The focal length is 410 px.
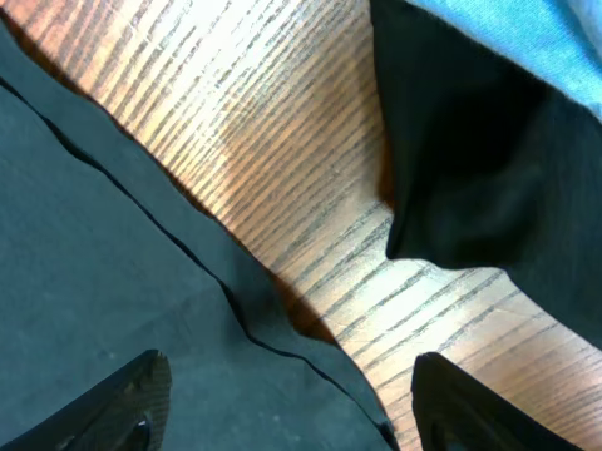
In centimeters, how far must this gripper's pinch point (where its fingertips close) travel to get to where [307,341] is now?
6.2

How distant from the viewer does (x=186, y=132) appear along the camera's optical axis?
0.12 meters

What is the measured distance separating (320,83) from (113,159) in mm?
70

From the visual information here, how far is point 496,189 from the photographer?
9.9 cm

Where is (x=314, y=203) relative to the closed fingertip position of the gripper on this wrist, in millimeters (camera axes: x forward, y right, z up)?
(36, 7, 42)

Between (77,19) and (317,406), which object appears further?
(317,406)

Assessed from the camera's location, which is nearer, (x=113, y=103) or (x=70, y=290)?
(x=113, y=103)

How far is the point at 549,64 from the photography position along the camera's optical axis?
3.60 inches

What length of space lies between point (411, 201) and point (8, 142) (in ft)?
0.42

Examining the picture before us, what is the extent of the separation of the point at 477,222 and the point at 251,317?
87mm

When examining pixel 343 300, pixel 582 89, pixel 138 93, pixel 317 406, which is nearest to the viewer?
pixel 582 89

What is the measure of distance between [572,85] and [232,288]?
11.6cm

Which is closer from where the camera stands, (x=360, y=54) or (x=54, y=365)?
(x=360, y=54)

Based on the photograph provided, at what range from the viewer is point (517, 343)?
0.488 feet

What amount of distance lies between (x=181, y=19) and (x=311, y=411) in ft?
0.50

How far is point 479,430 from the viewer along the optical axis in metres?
0.06

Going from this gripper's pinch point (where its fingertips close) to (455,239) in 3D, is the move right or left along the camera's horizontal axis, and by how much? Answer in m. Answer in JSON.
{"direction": "right", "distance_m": 0.044}

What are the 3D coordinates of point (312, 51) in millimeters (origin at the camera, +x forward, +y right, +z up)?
(111, 3, 48)

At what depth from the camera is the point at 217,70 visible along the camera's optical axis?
11.5 cm

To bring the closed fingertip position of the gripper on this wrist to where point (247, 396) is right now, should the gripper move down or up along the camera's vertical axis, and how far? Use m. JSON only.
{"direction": "down", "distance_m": 0.038}

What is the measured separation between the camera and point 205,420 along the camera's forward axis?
18.1 cm

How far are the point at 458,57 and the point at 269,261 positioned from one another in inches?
3.34

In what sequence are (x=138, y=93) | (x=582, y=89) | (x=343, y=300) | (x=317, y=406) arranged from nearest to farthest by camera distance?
(x=582, y=89), (x=138, y=93), (x=343, y=300), (x=317, y=406)

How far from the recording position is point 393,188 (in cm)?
12.7

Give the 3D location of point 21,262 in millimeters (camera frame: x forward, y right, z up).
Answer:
(151, -106, -14)

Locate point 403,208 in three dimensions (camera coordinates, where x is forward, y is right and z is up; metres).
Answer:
(0.115, 0.029, 0.005)

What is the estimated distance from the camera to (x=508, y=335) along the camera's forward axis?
14.7 centimetres
